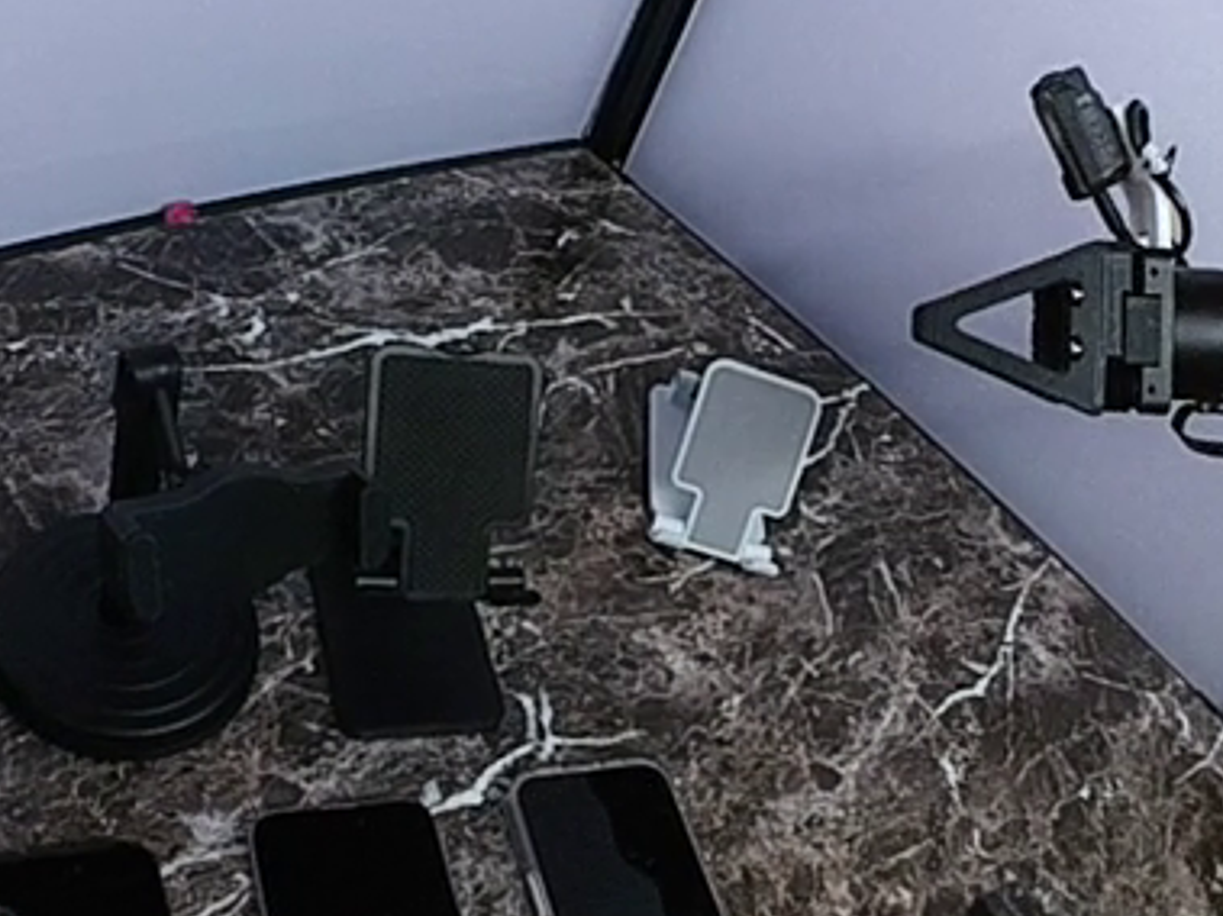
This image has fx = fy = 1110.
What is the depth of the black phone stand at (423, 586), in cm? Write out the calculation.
Actual size: about 15.4 cm
Opposite edges: (421, 738), (428, 354)
Size in pixels = sqrt((428 - 421)^2 + (738 - 354)^2) = 384 px
Distance from the camera = focal length * actual size / size in pixels = 1110 * 15.4 / 384 = 44.5 cm
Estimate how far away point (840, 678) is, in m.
0.521
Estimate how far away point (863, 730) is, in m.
0.498
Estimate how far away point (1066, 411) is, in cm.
69.8
